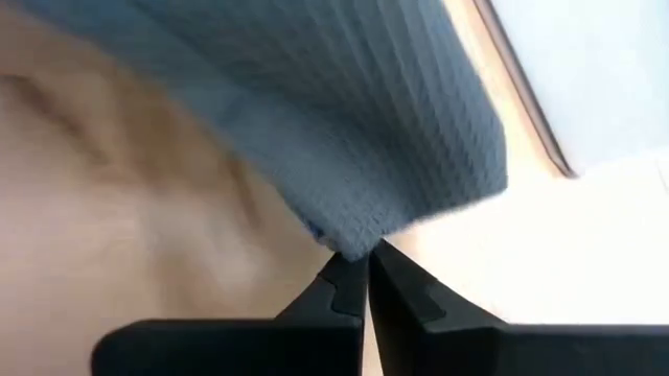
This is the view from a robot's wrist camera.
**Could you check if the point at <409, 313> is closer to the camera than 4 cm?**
no

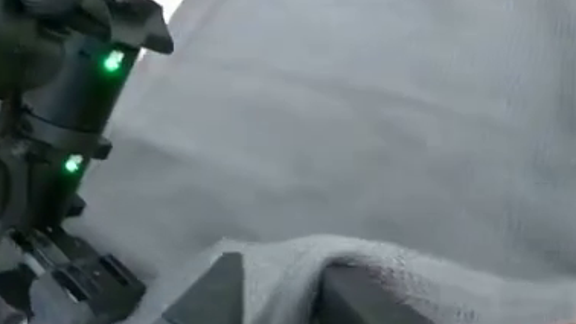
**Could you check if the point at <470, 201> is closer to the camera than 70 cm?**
yes

